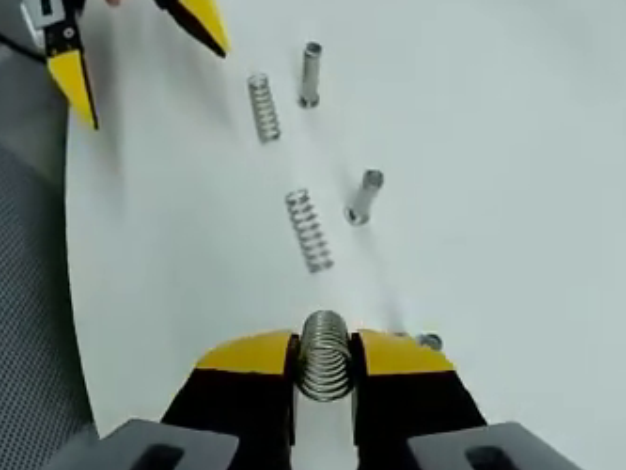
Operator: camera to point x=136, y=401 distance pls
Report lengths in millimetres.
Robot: Approx. 218 mm
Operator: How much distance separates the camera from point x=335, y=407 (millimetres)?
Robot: Approx. 225 mm
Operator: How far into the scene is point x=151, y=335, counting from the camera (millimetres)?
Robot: Approx. 231 mm
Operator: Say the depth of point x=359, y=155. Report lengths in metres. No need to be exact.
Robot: Approx. 0.27 m
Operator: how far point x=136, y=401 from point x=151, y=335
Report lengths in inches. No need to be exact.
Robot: Approx. 2 in
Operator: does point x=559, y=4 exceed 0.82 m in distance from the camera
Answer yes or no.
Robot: No
